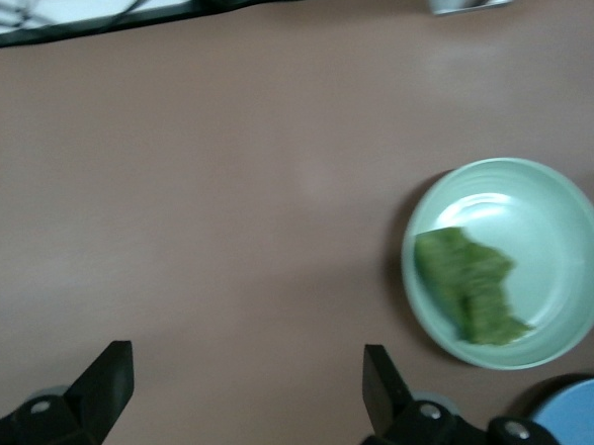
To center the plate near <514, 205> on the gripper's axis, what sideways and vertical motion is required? 25.4 centimeters to the right and 5.1 centimeters up, roughly.
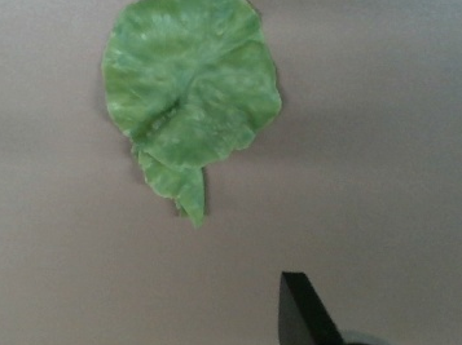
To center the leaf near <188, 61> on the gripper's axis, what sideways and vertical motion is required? 2.4 centimeters to the right and 7.7 centimeters up, roughly.
